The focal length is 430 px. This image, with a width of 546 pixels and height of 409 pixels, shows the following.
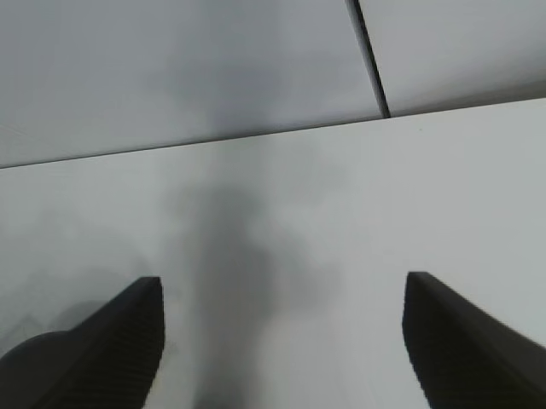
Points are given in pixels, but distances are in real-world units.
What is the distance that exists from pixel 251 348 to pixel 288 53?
0.893 ft

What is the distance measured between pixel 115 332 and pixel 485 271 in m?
0.354

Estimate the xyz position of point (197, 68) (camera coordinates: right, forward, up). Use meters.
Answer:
(-0.065, 0.369, 0.105)

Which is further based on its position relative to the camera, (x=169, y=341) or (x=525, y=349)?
(x=169, y=341)

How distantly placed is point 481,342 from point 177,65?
33.5 cm

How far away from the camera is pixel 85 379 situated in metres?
0.076

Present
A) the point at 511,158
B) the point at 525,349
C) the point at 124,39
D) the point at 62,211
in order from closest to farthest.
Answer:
the point at 525,349 < the point at 124,39 < the point at 511,158 < the point at 62,211

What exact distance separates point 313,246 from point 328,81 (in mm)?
159

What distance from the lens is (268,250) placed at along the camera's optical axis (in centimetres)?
43.5

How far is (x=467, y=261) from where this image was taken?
37.5 centimetres

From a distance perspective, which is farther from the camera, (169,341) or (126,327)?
(169,341)

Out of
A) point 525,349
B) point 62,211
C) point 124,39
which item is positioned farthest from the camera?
point 62,211

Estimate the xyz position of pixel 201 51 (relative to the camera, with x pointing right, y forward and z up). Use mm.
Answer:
(-58, 345, 112)

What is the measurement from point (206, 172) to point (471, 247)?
283 millimetres

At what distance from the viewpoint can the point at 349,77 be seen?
0.383 meters

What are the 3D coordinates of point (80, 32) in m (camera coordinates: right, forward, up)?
(-0.145, 0.324, 0.118)

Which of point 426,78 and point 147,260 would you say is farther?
point 147,260

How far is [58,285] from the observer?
1.649ft

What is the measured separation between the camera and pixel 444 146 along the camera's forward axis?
0.412m

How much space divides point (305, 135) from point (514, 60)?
0.660 feet

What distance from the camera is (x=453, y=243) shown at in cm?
38.3

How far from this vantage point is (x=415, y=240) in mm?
393

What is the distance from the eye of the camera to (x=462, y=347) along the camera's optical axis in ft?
0.282
